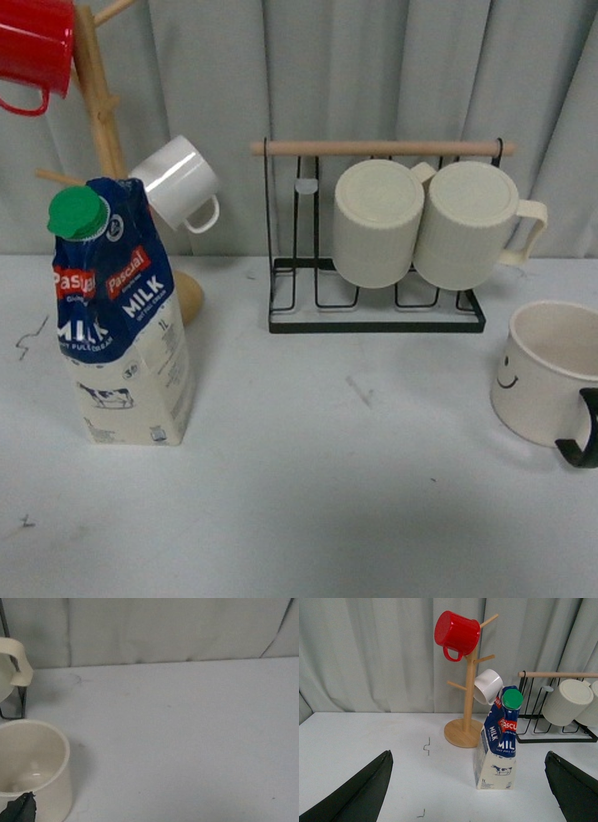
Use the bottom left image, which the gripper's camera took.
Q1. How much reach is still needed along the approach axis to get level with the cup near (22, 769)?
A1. approximately 251 mm

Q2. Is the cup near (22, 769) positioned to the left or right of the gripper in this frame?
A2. left

